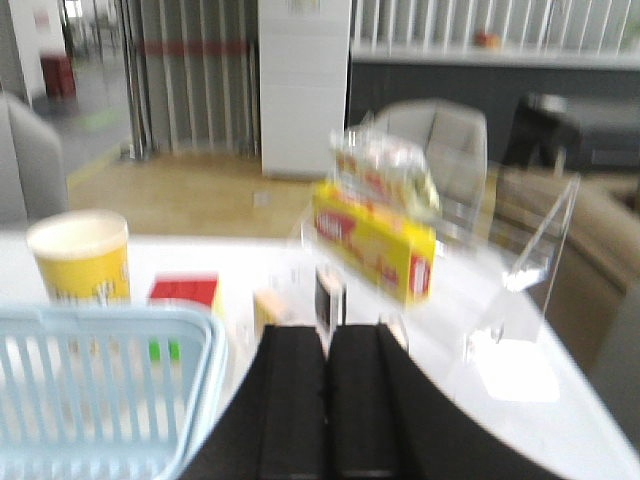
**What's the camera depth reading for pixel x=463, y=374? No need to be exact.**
26 in

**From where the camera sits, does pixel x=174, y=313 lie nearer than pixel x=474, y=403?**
Yes

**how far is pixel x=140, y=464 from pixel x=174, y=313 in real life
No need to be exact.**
7 in

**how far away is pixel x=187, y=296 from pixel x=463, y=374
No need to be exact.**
15 in

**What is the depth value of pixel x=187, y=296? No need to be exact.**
26 in

